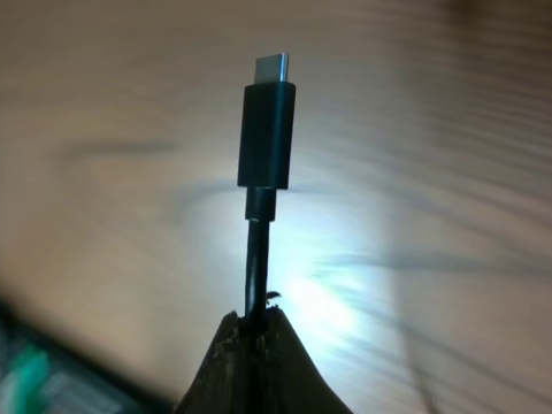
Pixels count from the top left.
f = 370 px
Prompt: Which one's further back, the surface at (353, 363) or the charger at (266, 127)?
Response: That would be the surface at (353, 363).

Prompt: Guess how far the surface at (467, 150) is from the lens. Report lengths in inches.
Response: About 6.7in from the camera.

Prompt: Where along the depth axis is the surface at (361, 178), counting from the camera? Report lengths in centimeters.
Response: Depth: 18.9cm.

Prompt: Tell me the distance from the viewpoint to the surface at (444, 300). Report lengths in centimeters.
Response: It's about 19.2cm away.

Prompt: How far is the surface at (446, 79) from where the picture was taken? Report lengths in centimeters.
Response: The camera is 16.5cm from the surface at (446, 79).

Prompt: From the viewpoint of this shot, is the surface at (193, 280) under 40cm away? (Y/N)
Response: Y

